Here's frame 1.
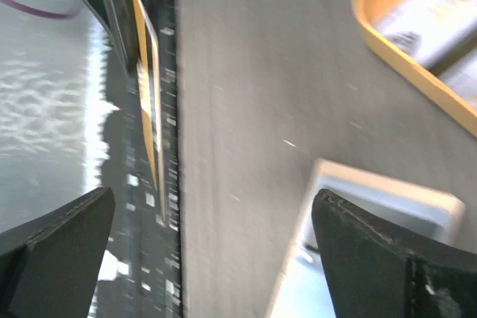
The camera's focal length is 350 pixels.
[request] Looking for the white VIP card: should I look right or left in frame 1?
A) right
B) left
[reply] A
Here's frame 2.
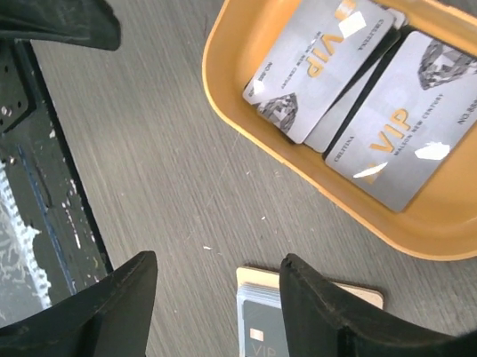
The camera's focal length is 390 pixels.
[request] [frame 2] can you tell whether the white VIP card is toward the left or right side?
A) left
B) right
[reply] B
